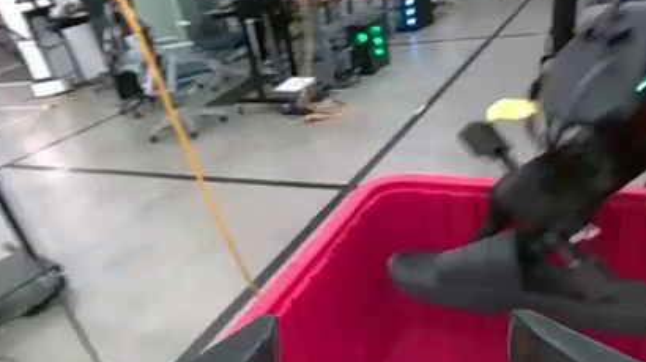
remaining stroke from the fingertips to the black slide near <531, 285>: 27.7 centimetres.
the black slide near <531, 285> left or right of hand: Right.
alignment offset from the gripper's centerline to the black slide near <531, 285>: Right: 13.8 centimetres; down: 11.9 centimetres.
